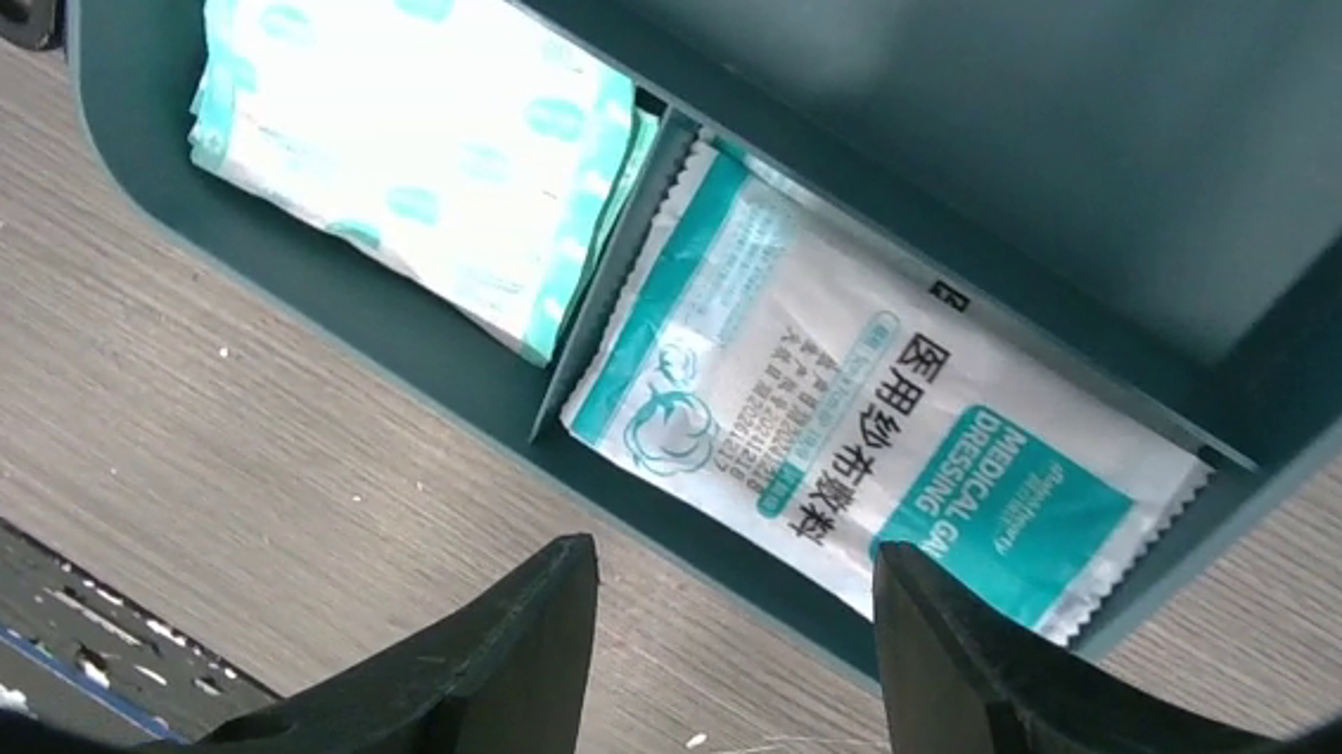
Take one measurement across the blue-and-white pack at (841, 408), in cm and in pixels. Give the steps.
True size ≈ 9.9 cm
Edge pixels: (630, 279), (1120, 578)
Size in pixels = √((1120 - 630)² + (578 - 279)²) = 574 px
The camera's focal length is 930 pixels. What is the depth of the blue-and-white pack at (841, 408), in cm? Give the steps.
Distance from the camera = focal length · true size / size in pixels = 930 · 9.9 / 574 = 16.0 cm
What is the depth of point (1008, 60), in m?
0.143
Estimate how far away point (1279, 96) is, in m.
0.133
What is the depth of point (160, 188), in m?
0.184
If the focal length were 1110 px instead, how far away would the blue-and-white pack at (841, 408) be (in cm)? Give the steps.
Distance from the camera = focal length · true size / size in pixels = 1110 · 9.9 / 574 = 19.1 cm
